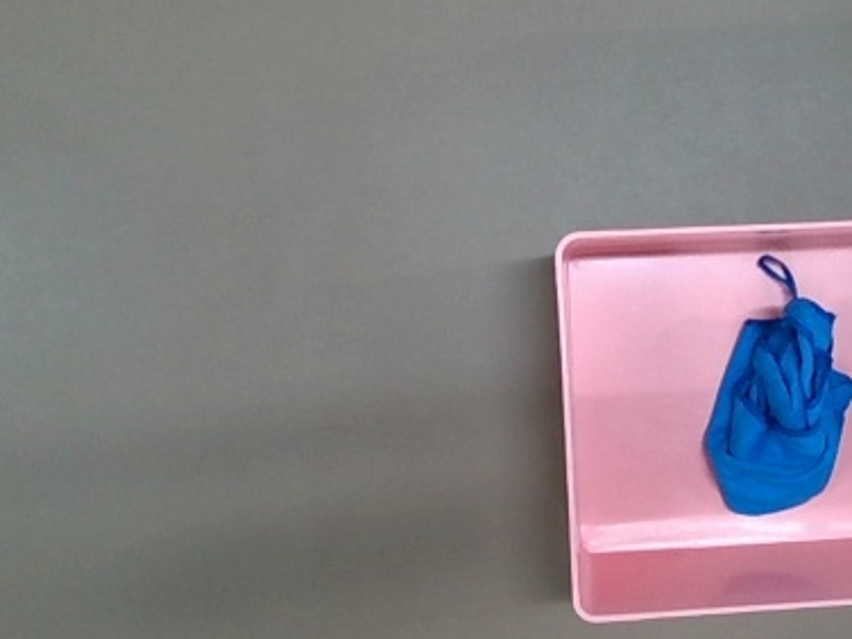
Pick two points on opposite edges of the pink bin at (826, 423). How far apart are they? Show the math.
Real size ≈ 25.3 cm
Edge pixels: (818, 226), (835, 604)
Size in the image = sqrt((835 - 818)^2 + (604 - 226)^2) = 378 px
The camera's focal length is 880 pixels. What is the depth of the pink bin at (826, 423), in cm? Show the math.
Depth = focal length * real size / size in the image = 880 * 25.3 / 378 = 58.9 cm
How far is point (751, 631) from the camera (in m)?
0.65
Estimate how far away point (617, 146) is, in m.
0.60
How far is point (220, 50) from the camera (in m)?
0.59
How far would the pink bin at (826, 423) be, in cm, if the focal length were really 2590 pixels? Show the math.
Depth = focal length * real size / size in the image = 2590 * 25.3 / 378 = 173.4 cm
